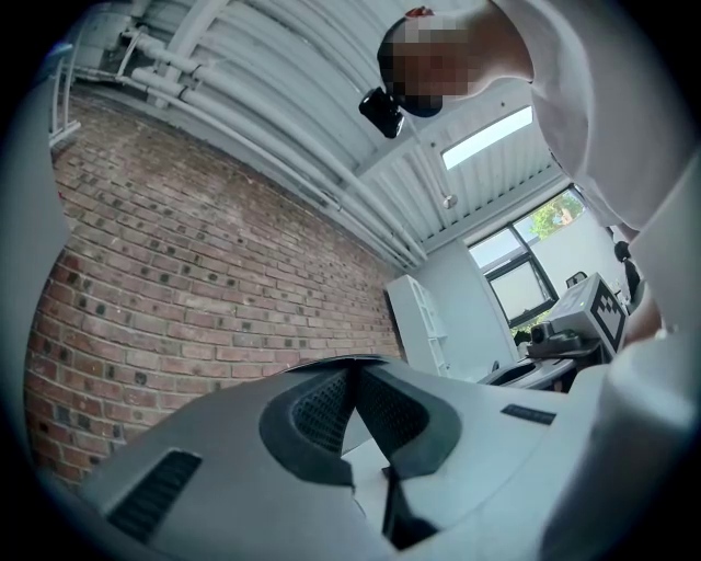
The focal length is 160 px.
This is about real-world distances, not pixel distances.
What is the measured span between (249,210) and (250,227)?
130 millimetres

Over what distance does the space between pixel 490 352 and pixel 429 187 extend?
2.303 meters

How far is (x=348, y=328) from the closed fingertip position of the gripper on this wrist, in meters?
1.012

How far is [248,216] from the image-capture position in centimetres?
82.9

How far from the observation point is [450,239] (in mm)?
2523

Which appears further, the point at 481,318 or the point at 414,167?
the point at 481,318

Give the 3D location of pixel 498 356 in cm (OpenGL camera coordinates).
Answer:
(189.3, -101.2, -163.9)

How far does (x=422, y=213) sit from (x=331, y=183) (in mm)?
1543

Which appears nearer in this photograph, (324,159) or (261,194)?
(261,194)

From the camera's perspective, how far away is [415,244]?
7.173 ft

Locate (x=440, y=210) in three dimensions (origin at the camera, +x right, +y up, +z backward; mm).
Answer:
(1319, 1037, -2246)

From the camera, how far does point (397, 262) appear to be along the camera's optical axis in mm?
2609

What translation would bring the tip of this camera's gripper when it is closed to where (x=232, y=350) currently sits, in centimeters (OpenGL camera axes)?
(-45.8, -21.1, -40.1)

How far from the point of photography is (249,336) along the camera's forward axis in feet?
1.916

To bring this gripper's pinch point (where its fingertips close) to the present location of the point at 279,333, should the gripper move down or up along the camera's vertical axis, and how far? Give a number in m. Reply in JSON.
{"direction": "down", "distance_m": 0.194}

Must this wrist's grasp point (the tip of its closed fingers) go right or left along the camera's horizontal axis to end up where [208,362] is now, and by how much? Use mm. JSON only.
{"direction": "left", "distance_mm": 503}

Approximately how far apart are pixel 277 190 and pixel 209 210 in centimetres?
63.2

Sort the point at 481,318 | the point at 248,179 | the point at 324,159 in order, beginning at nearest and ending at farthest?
the point at 248,179, the point at 324,159, the point at 481,318

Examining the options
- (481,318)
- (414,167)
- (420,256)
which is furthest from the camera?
(420,256)

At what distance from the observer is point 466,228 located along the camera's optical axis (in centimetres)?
237.4

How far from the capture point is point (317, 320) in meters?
0.903

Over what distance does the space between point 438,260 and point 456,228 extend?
2.069ft

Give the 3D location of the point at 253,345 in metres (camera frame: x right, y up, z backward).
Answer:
(-0.401, -0.267, -0.582)

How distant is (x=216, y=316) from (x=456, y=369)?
259.9 centimetres

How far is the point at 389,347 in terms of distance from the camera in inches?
53.46

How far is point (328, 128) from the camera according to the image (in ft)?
3.840

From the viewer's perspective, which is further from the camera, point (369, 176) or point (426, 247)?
point (426, 247)
